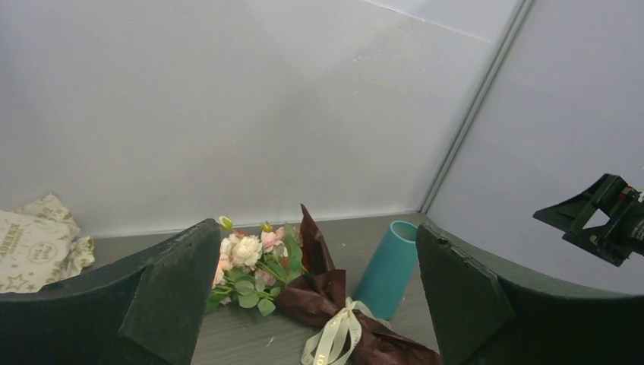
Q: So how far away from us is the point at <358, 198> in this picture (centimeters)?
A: around 102.3 centimeters
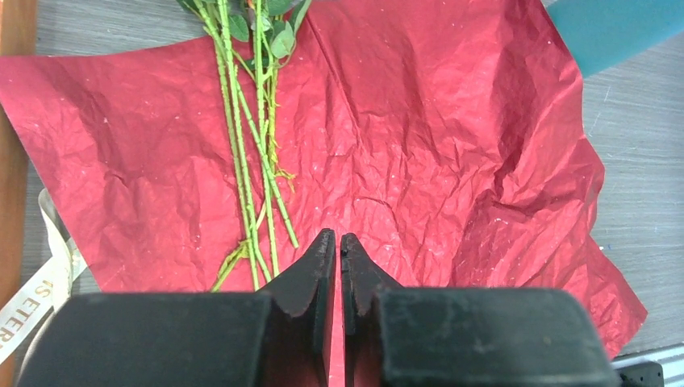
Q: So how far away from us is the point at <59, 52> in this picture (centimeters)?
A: around 28.4 centimeters
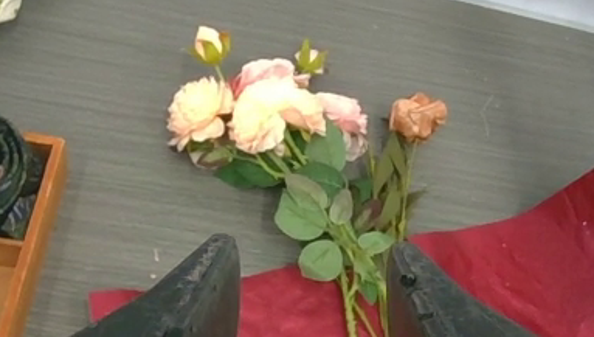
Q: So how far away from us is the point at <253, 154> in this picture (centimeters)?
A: around 52.8 centimeters
